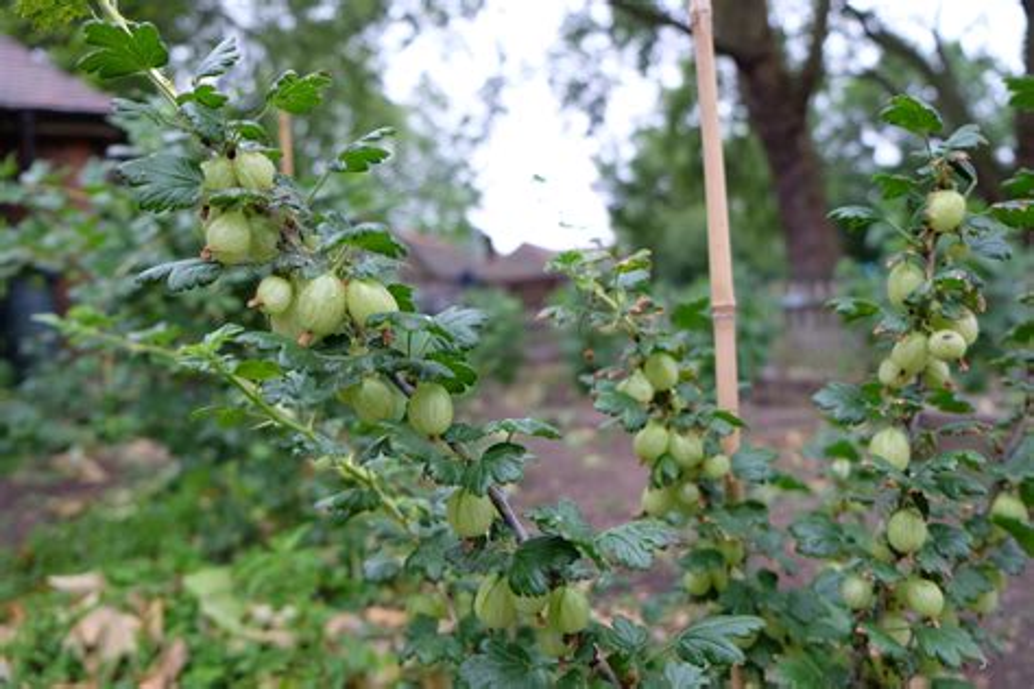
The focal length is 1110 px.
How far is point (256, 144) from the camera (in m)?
0.421
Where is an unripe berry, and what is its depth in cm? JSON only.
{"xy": [321, 306], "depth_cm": 40.6}
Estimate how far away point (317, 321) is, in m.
0.407
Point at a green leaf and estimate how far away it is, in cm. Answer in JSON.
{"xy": [716, 639], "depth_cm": 43.5}
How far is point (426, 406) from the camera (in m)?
0.420
